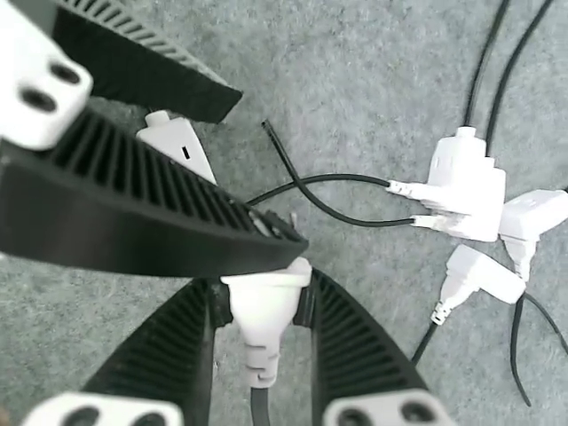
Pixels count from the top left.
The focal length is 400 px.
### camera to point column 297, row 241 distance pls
10.4 cm.

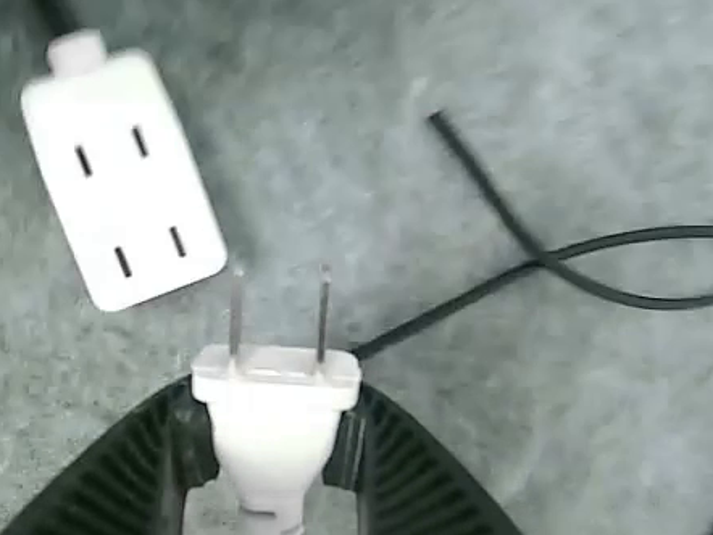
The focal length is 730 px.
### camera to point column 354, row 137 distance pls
18.3 cm.

